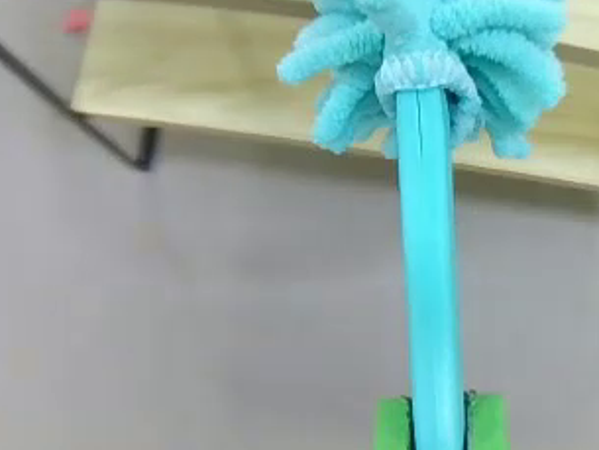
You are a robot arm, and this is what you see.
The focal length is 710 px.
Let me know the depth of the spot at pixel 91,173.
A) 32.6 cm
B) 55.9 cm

B) 55.9 cm

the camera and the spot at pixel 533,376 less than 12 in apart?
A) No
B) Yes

A) No

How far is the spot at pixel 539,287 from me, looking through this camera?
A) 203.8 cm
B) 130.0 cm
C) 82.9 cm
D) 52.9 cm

D) 52.9 cm

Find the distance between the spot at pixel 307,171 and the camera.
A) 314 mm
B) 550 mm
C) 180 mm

B) 550 mm

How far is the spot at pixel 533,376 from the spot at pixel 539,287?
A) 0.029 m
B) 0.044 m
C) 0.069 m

C) 0.069 m

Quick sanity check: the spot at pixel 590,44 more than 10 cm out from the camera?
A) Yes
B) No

A) Yes

